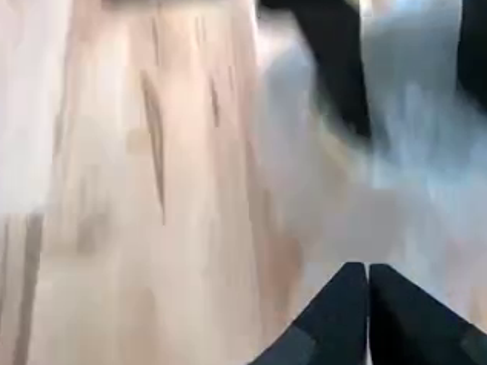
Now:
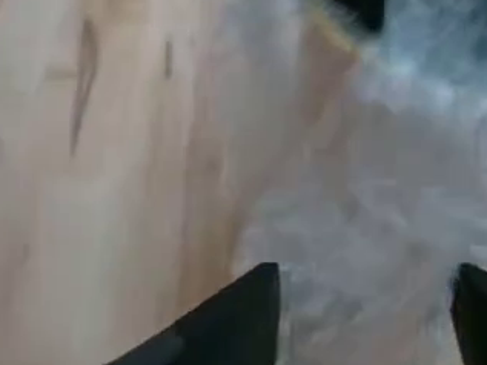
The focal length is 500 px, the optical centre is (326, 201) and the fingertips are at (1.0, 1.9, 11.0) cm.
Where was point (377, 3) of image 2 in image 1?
[364, 120]
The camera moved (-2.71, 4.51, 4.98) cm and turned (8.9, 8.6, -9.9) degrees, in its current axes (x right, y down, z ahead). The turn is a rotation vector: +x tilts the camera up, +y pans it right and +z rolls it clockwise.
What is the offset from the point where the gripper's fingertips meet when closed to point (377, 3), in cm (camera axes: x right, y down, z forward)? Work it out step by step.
Match in image 1: (364, 120)
Lens distortion: small
Without the rotation = (364, 120) rotated by (-8.9, -8.6, 9.9) degrees = (296, 199)
Parallax in y = 199 - 3 = 196 px
Pixels from centre = 199 - 201 = -2 px
Depth = (focal length * move down - pixels from centre * move ahead) / parallax = (500 * 4.51 - (-2) * 4.98) / 196 = (2255 - (-9.96)) / 196 = 2264.96 / 196 = 11.6 cm
Right of the camera = (x - centre x) * depth / focal length = (377 - 326) * 11.6 / 500 = 1.2 cm
Down from the camera = (y - centre y) * depth / focal length = (3 - 201) * 11.6 / 500 = -4.6 cm
From the fingertips = (right, down, depth) - fingertips = (1.2, -4.6, 11.6) - (1.0, 1.9, 11.0) = (0.2, -6.5, 0.6) cm
Is that point where the fingertips would close? no
